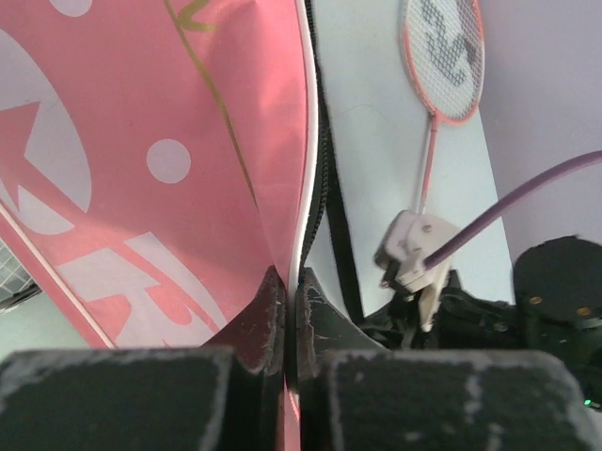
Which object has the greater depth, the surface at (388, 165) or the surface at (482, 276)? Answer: It's the surface at (482, 276).
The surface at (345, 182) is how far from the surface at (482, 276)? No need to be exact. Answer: The distance is about 318 millimetres.
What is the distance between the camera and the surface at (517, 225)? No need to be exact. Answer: Somewhere near 714 millimetres.
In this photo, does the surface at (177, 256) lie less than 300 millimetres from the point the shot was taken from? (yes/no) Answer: yes
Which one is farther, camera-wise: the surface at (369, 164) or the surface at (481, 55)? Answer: The surface at (481, 55), by depth.
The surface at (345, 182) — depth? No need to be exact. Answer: Roughly 439 millimetres from the viewpoint.
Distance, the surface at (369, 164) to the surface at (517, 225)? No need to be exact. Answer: That's roughly 401 millimetres.
